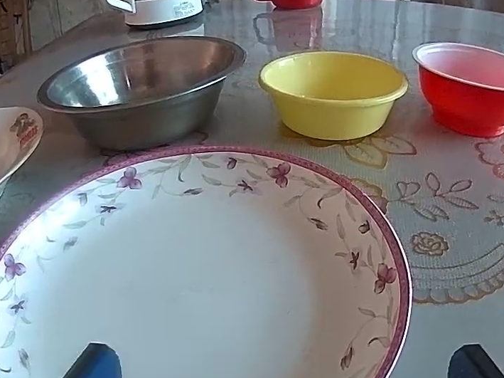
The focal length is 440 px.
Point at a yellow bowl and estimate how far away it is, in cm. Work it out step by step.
Position in the image: (322, 108)
Opposite edges: (271, 96), (401, 96)
Size in pixels = 401 - 271 = 130 px
Real size ~ 9.3 cm
Distance from the camera = focal length * real size / size in pixels = 440 * 9.3 / 130 = 31.5 cm
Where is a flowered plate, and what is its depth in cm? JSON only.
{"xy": [247, 288], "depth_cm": 20.9}
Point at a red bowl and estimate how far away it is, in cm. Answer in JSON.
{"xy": [476, 89], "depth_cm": 29.1}
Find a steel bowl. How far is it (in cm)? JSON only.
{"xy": [105, 95], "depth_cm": 35.9}
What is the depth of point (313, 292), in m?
0.206
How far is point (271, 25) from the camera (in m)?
0.607
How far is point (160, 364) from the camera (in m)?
0.176
